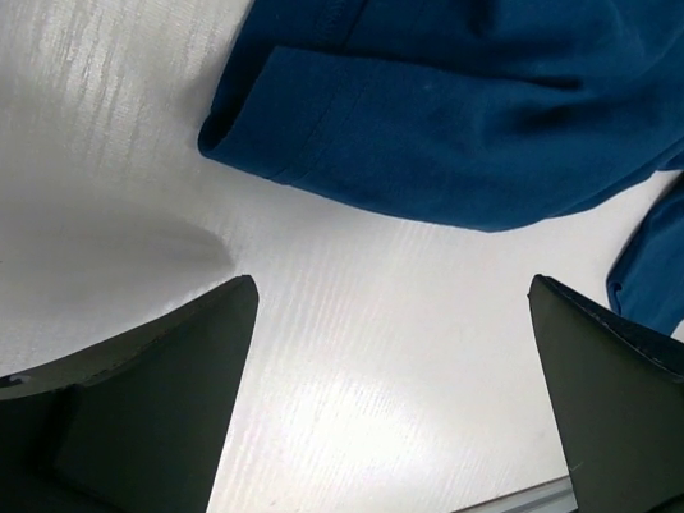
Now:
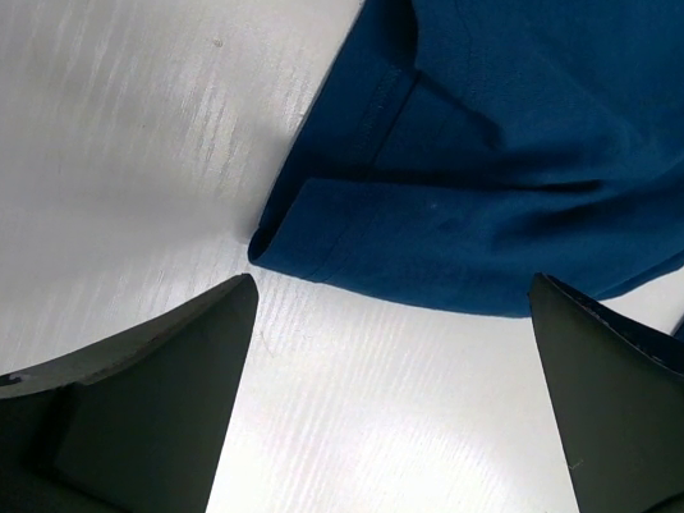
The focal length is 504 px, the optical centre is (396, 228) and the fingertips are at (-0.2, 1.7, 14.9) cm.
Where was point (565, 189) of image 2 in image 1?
[552, 85]
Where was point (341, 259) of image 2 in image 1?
[319, 150]
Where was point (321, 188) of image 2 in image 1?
[293, 59]
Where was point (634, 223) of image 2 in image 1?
[612, 128]
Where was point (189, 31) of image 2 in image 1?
out of view
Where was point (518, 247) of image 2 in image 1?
[508, 146]
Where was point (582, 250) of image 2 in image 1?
[567, 153]
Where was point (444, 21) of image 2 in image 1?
out of view
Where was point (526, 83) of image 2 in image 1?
out of view
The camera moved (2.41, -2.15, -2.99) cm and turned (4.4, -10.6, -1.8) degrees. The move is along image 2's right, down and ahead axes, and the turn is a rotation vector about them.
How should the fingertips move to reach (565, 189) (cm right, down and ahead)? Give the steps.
In image 1: (552, 85)
Lens distortion: small
With the camera's turn undone = (552, 85) rotated by (-4.4, 10.6, 1.8) degrees = (662, 123)
Shift in x = 662 - 565 = 97 px
Pixels from centre = 662 - 396 = 266 px
Depth = (focal length · move right - pixels from centre · move ahead) / shift = (504 · 2.41 - 266 · (-2.99)) / 97 = (1214.64 - (-795.34)) / 97 = 2009.98 / 97 = 20.7 cm
Right of the camera = (x - centre x) · depth / focal length = (565 - 396) · 20.7 / 504 = 6.9 cm
Down from the camera = (y - centre y) · depth / focal length = (189 - 228) · 20.7 / 504 = -1.6 cm
From the fingertips = (right, down, depth) - fingertips = (6.9, -1.6, 20.7) - (-0.2, 1.7, 14.9) = (7.1, -3.3, 5.8) cm
Between the fingers? no
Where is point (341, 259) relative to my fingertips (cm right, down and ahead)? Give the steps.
In image 1: (319, 150)
Lens distortion: small
With the camera's turn undone = (319, 150) rotated by (-4.4, 10.6, 1.8) degrees = (415, 189)
Shift in x = 415 - 341 = 74 px
Pixels from centre = 415 - 396 = 19 px
Depth = (focal length · move right - pixels from centre · move ahead) / shift = (504 · 2.41 - 19 · (-2.99)) / 74 = (1214.64 - (-56.81)) / 74 = 1271.45 / 74 = 17.2 cm
Right of the camera = (x - centre x) · depth / focal length = (341 - 396) · 17.2 / 504 = -1.9 cm
Down from the camera = (y - centre y) · depth / focal length = (259 - 228) · 17.2 / 504 = 1.1 cm
From the fingertips = (right, down, depth) - fingertips = (-1.9, 1.1, 17.2) - (-0.2, 1.7, 14.9) = (-1.7, -0.6, 2.3) cm
Between the fingers? no
